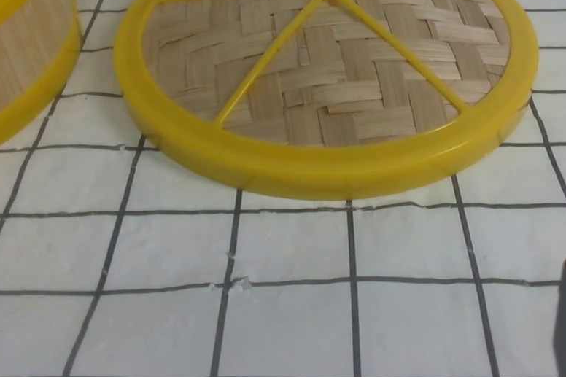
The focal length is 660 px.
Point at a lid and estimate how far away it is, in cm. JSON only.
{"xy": [330, 61], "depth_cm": 31.2}
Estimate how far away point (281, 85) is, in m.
0.30
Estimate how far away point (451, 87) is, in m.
0.31
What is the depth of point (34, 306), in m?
0.25
